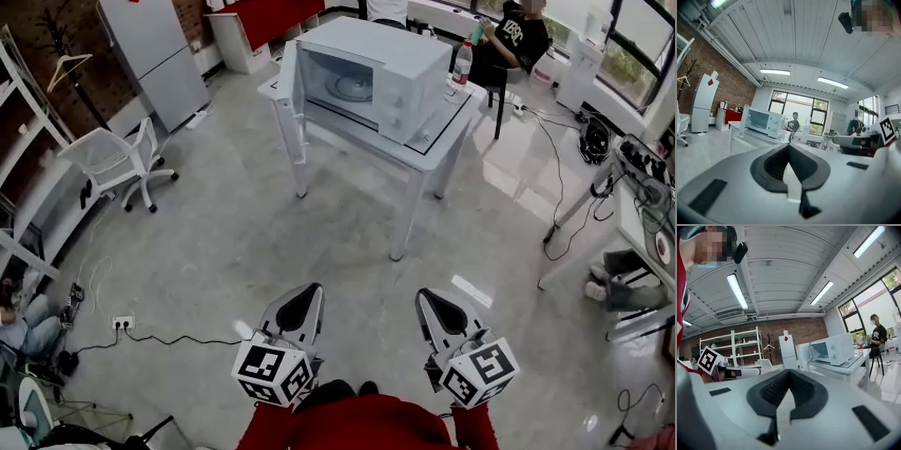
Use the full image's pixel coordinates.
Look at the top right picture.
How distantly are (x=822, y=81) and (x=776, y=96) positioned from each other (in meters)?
2.743

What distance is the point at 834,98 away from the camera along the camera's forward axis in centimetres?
336.5

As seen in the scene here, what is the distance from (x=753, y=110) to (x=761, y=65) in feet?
8.445

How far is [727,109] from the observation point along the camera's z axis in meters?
2.172

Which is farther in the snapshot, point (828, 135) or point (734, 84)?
point (734, 84)

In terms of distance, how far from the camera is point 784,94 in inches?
155.43

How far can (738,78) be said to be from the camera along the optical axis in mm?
2327

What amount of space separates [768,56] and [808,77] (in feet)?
5.762

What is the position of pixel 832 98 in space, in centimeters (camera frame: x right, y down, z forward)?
(253.4, -79.4, 337.3)

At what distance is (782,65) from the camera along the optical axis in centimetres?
218.8

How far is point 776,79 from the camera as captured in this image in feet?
10.623

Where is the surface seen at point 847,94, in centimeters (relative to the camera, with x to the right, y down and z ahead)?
(312.0, -94.5, 280.6)

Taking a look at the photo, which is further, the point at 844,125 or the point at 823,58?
the point at 844,125

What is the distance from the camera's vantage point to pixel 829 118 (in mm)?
3115

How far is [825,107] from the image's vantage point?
144.53 inches

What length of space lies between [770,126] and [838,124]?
349.5 centimetres

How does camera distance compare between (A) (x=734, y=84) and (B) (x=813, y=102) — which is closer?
(A) (x=734, y=84)
